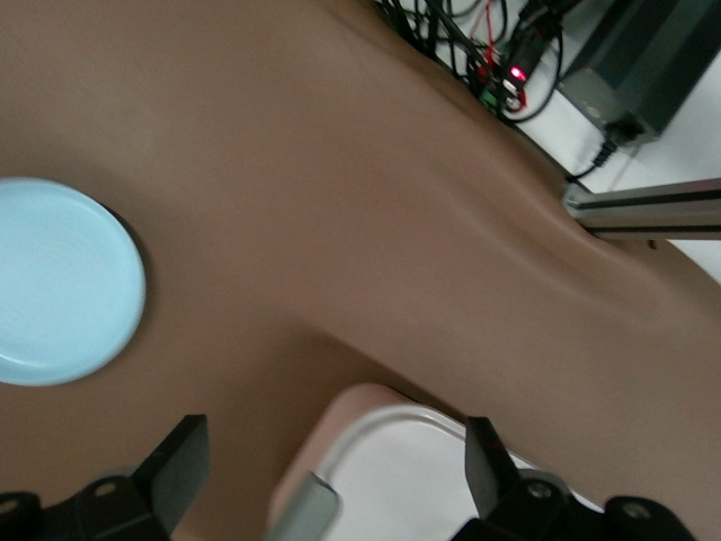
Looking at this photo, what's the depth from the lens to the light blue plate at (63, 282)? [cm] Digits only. 40.3
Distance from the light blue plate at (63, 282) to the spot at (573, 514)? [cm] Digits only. 45.0
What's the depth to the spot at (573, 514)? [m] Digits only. 0.101
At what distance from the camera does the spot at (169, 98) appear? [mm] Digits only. 413
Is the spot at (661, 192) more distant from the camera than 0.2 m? Yes
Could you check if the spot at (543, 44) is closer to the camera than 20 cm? No
